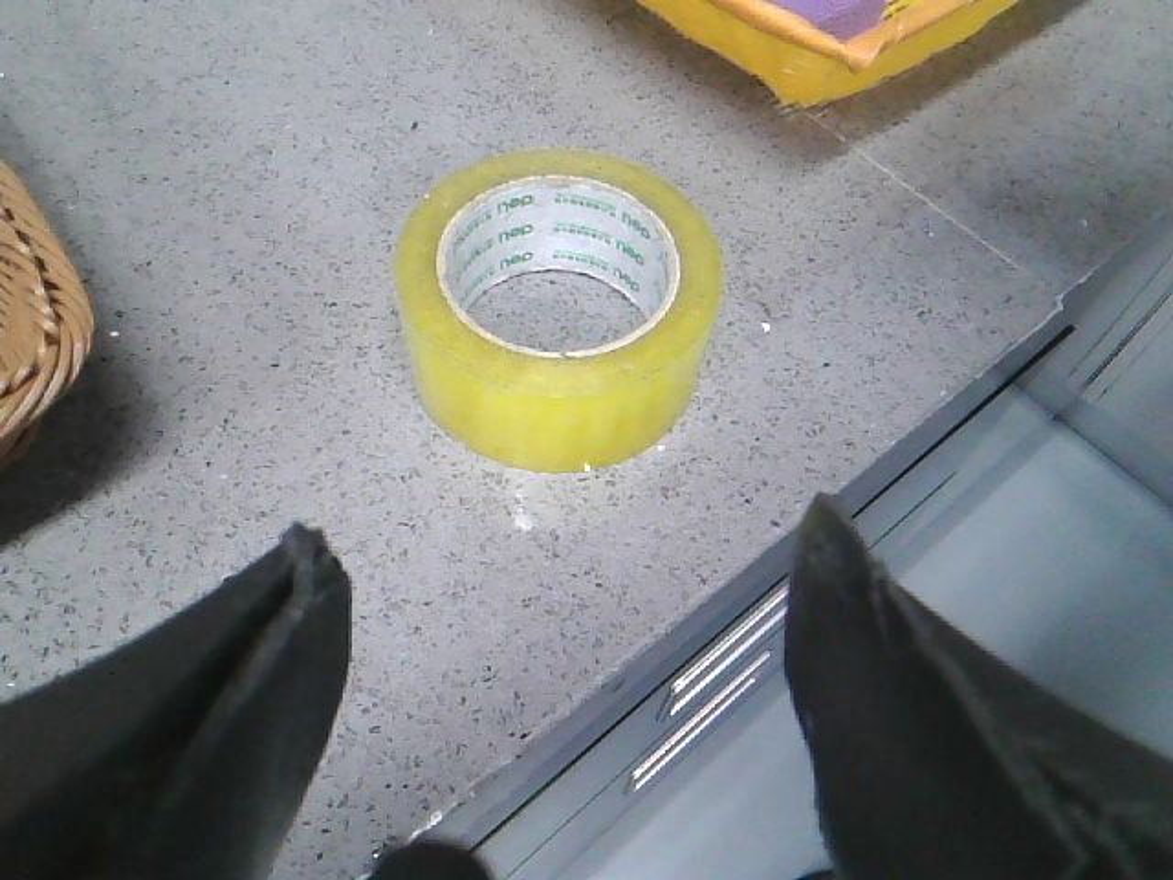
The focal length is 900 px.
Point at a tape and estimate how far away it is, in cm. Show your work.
Pixel: (515, 215)
Edges: (559, 151), (559, 470)
Span in the image = 470 - 151 = 319 px
Actual span ≈ 11.9 cm
Distance from the camera = focal length · actual span / span in the image = 900 · 11.9 / 319 = 33.6 cm
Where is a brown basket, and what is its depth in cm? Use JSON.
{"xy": [46, 316], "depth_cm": 25.5}
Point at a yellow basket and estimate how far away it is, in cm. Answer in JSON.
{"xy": [809, 65], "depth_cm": 35.5}
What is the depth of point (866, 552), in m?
0.10
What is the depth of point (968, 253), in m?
0.38
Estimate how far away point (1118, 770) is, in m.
0.07
